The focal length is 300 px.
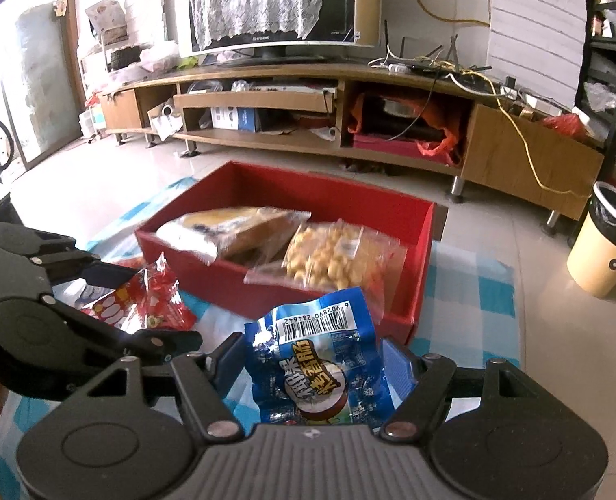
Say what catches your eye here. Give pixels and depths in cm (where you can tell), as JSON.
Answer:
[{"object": "yellow trash bin", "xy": [601, 247]}, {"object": "blue snack packet", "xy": [321, 365], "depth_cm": 12.6}, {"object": "long wooden TV cabinet", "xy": [309, 121], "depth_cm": 109.0}]

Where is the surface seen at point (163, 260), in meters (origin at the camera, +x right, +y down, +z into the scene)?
(-0.109, 0.007, 0.212)

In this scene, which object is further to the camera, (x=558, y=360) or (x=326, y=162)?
(x=326, y=162)

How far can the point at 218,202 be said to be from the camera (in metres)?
0.397

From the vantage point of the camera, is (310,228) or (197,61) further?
(197,61)

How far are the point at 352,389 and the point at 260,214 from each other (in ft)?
0.758

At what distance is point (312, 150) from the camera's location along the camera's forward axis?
37.93 inches

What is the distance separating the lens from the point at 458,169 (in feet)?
2.701

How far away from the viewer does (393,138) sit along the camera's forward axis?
31.67 inches

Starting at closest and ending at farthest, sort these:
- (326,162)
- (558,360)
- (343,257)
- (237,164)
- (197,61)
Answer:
(343,257) < (237,164) < (558,360) < (326,162) < (197,61)

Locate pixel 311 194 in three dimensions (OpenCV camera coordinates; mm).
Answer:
(5, -71, 383)

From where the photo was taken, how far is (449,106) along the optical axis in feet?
2.730

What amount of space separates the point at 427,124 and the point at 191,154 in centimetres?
98.4

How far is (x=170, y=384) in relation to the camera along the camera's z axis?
0.078 meters

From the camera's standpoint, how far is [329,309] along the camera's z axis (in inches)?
5.55

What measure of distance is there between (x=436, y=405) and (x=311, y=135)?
3.549ft

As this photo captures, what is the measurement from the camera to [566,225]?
805mm

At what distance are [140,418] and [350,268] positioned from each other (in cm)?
18.8
